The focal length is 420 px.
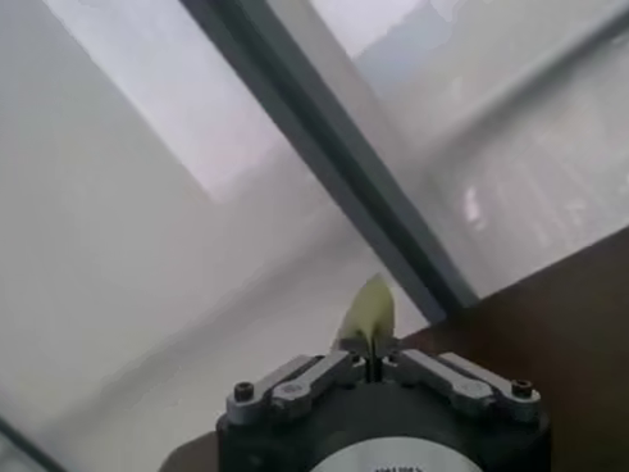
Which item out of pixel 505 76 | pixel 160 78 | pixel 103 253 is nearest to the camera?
pixel 505 76

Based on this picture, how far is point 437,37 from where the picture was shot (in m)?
0.59

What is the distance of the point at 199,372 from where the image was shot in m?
0.89

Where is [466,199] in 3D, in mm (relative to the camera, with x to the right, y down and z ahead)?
(242, -58, 653)

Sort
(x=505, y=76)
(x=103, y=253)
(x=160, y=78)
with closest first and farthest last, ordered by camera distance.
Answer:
(x=505, y=76)
(x=160, y=78)
(x=103, y=253)

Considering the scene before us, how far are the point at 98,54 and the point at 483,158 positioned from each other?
0.62m

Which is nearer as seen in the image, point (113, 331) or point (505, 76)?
point (505, 76)

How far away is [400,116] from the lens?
639mm

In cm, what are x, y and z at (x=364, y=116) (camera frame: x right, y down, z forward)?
(7.9, -18.5, 65.4)

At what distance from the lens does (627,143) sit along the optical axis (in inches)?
21.67

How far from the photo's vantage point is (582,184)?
0.59m

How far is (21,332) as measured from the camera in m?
0.92

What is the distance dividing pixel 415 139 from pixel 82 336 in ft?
2.51

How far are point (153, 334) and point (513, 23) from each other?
821mm

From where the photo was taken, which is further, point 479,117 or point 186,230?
point 186,230

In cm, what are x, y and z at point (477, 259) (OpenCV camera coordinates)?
(27.1, 3.9, 67.9)

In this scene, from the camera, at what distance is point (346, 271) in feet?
2.45

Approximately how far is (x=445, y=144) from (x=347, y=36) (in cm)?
21.5

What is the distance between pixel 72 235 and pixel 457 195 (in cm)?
69.4

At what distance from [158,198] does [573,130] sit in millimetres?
669

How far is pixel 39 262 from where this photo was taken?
2.779 ft

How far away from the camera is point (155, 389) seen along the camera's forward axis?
920 millimetres

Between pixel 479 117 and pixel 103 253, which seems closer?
pixel 479 117
